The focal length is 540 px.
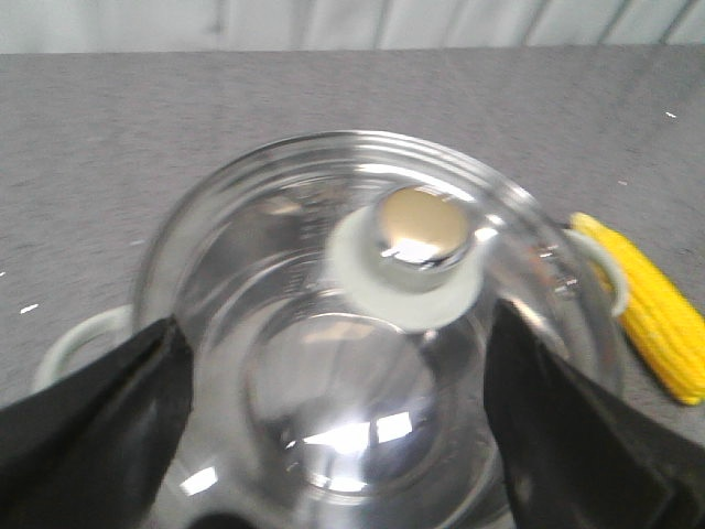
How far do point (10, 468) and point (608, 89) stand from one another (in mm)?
794

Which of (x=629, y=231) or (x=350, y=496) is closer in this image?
(x=350, y=496)

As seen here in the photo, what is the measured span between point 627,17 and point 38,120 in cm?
76.0

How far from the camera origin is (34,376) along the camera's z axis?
1.149 ft

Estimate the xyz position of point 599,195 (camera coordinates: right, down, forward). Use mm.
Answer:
(260, -47, 574)

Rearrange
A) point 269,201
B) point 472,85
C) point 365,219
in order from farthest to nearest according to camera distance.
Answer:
point 472,85, point 269,201, point 365,219

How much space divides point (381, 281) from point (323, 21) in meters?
0.481

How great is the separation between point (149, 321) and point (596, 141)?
0.567 m

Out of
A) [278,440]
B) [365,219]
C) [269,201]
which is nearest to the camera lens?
[365,219]

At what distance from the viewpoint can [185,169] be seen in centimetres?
49.2

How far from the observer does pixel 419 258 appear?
0.213m

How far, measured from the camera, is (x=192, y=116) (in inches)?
21.41

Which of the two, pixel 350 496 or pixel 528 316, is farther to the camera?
pixel 528 316

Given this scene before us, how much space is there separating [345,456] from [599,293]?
165 millimetres

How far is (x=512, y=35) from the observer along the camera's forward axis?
735 millimetres

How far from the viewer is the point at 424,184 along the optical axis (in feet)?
1.097

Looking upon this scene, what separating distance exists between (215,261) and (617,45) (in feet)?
2.485

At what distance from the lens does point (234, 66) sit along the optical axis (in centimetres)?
61.2

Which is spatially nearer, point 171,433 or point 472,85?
point 171,433

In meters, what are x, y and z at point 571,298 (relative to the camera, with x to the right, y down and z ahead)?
(0.118, 0.031, 0.294)

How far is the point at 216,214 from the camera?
29.8 centimetres

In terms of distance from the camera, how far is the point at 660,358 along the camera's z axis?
0.414 meters

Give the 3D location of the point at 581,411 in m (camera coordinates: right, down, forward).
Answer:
(0.034, 0.026, 0.082)
